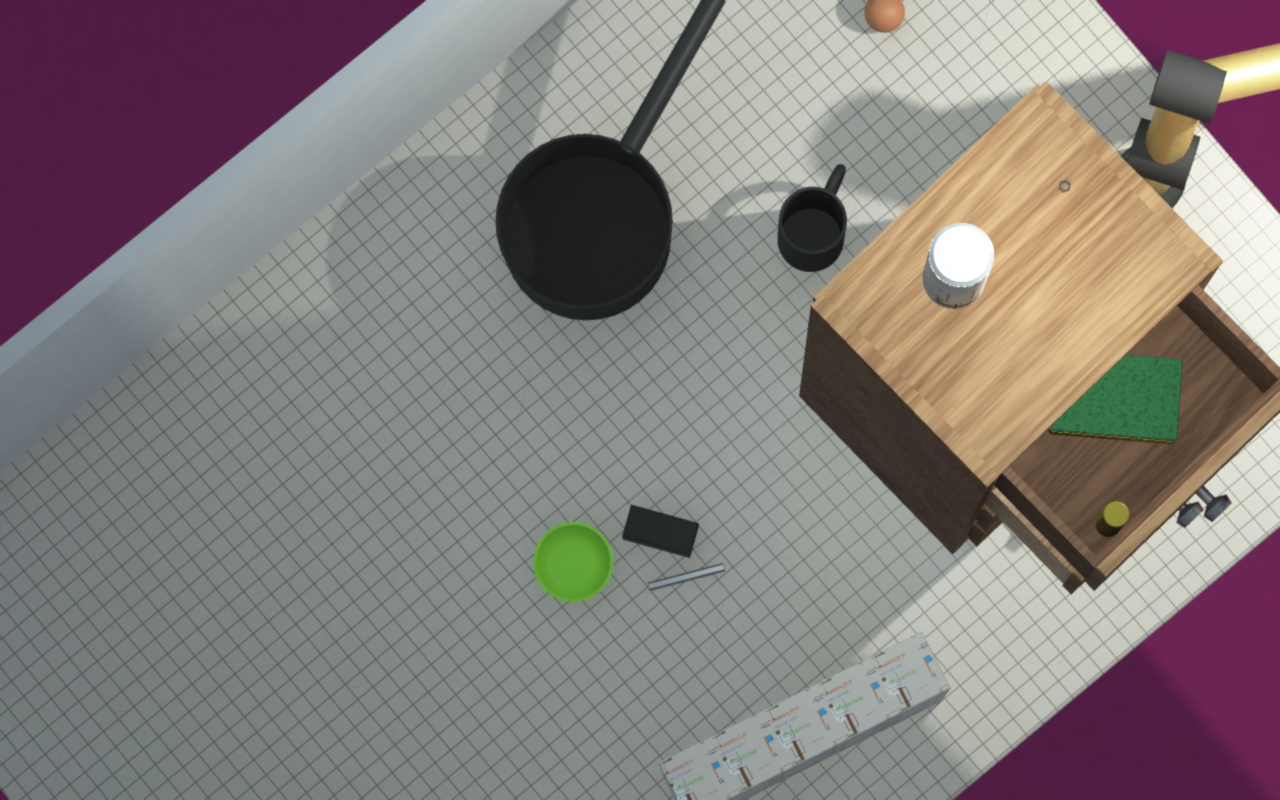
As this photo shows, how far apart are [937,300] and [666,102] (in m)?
0.637

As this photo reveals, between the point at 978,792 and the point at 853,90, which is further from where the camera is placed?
the point at 978,792

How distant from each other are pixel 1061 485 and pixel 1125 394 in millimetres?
98

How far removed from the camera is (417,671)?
4.595 meters

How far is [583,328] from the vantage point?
4.635 metres

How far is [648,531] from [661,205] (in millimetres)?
324

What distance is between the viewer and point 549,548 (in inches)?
181.16

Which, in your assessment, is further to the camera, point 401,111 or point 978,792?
point 978,792

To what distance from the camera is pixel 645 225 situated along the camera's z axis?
15.231 feet

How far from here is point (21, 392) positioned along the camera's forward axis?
4390mm

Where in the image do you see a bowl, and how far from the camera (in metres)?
(573, 561), 4.602 metres

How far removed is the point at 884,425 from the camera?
13.947 feet

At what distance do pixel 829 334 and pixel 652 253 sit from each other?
591 millimetres

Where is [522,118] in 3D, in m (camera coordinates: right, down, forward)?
(-0.115, -0.276, 4.662)

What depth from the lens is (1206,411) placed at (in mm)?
4154

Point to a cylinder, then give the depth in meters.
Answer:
(1112, 519), 4.056 meters

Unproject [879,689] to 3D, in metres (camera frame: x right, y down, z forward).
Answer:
(0.221, 0.267, 4.391)

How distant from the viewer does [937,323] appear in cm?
402.2
